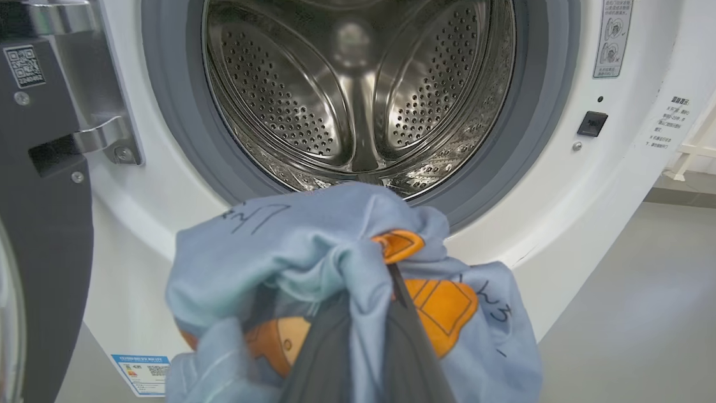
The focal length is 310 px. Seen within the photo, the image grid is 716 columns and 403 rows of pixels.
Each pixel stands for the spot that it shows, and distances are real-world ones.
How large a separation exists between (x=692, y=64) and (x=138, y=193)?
47.0 cm

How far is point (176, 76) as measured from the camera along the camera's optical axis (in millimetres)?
227

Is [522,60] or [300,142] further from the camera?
[300,142]

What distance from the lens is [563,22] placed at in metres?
0.22

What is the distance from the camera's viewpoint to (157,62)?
0.723ft

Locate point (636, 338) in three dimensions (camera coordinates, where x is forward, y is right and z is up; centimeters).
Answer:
(63.1, 60.6, -30.0)

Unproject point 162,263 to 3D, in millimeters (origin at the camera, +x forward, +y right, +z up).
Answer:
(301, -184, -58)

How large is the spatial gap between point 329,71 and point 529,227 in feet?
1.35

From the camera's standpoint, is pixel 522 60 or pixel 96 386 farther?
pixel 96 386

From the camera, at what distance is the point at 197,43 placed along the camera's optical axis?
237mm

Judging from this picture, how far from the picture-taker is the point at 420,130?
0.63 m

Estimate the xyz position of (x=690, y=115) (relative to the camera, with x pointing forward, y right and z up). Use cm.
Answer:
(25.0, 29.2, 7.6)

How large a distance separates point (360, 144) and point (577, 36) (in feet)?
1.39

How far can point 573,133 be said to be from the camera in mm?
274

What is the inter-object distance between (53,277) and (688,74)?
49.2 cm

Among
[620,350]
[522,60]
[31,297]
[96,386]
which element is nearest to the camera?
[31,297]

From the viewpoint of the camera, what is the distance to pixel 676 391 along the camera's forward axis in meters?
0.53

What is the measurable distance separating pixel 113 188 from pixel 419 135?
0.51 metres

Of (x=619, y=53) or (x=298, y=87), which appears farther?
(x=298, y=87)

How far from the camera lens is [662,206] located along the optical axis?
1183 mm

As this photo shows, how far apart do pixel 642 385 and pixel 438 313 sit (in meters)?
0.75

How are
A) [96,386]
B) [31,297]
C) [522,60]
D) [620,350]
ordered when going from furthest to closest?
[620,350], [96,386], [522,60], [31,297]

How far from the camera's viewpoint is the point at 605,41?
23.0cm
